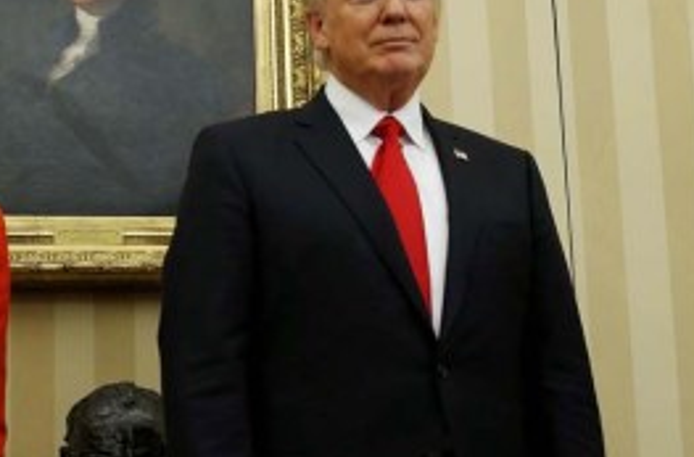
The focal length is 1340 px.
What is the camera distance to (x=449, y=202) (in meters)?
1.75

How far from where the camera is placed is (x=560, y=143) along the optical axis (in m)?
2.85

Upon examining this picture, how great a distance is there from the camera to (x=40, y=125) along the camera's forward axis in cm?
258

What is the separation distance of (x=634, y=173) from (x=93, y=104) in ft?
3.69

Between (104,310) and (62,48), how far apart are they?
1.74 ft

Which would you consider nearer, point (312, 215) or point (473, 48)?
point (312, 215)

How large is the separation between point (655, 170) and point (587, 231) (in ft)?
0.65

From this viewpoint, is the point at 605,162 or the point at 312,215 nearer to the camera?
the point at 312,215

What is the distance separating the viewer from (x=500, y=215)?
178 centimetres

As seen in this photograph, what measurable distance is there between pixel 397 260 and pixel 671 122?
4.68 ft

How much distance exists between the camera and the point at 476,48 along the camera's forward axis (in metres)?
2.85

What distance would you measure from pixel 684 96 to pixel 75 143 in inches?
50.3

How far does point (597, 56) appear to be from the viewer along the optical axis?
291cm

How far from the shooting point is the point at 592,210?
9.33 feet

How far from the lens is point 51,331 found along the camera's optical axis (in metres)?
2.55

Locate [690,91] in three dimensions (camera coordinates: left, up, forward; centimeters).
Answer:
(-71, 28, 293)

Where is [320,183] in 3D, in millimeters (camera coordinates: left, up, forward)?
(34, 56, 1691)

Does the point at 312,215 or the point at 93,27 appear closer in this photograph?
the point at 312,215

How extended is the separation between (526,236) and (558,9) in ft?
3.99

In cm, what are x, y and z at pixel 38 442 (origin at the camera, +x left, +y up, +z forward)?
(59, -41, 251)

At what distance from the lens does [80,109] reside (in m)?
2.61
